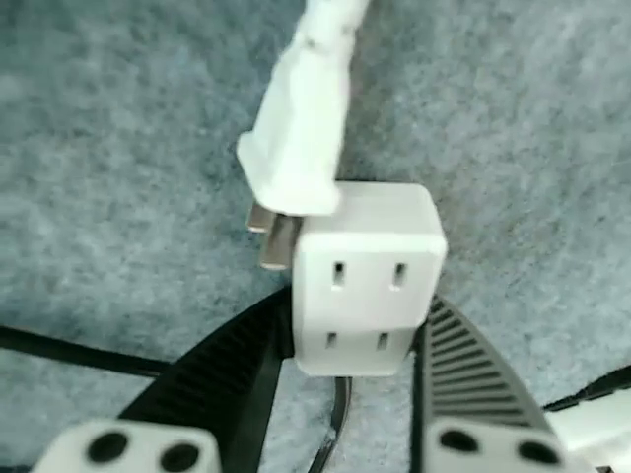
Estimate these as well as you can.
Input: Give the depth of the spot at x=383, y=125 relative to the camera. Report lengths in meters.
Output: 0.084 meters
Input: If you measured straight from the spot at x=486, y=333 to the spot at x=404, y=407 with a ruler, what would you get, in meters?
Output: 0.042 meters
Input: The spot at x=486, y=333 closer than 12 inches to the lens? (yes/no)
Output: Yes
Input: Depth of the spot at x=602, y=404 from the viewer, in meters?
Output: 0.178 meters
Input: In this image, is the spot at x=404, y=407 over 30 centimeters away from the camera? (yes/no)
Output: No
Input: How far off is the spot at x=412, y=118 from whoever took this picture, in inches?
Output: 3.3 inches
